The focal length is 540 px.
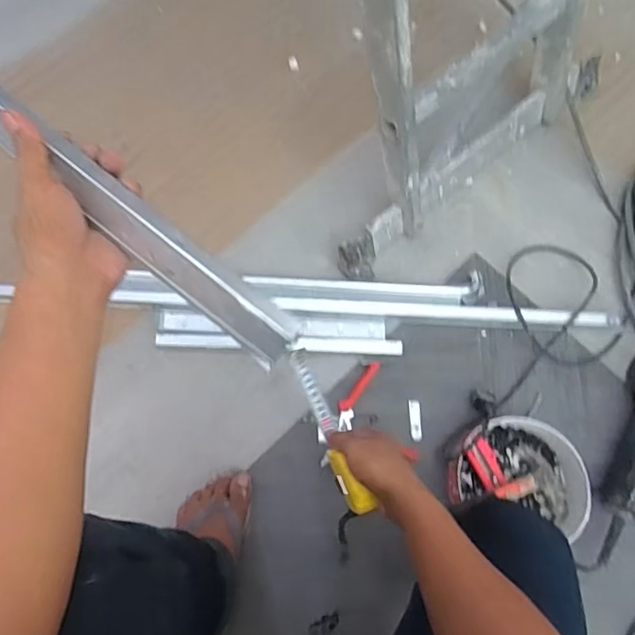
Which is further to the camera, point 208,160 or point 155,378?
point 208,160

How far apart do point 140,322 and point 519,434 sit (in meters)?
0.62

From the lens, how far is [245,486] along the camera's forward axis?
79.4 centimetres

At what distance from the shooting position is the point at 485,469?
2.578ft

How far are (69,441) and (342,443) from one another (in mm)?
332

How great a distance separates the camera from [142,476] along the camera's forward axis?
0.85 meters

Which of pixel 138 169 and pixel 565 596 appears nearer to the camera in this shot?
pixel 565 596

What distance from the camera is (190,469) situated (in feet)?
2.77

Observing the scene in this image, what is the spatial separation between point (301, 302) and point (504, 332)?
323 millimetres

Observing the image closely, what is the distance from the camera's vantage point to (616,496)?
30.19 inches

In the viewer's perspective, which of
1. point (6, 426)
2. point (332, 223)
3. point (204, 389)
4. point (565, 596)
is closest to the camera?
point (6, 426)

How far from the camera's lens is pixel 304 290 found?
0.86 meters

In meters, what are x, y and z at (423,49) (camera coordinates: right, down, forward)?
(0.210, -0.533, 1.076)

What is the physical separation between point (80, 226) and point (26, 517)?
0.20 metres

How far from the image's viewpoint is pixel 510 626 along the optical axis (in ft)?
1.40

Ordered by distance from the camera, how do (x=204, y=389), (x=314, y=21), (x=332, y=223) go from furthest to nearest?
(x=314, y=21) > (x=332, y=223) > (x=204, y=389)

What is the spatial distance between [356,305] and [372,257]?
0.08 metres

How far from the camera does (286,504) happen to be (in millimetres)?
817

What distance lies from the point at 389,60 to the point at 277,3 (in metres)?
0.60

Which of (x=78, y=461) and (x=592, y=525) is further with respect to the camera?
(x=592, y=525)

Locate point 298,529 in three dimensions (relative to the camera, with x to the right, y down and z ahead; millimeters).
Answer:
(-29, 314, 809)

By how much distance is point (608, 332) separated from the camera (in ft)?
2.89

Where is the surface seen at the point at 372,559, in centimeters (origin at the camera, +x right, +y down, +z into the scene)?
(7.7, 34.6, 78.5)
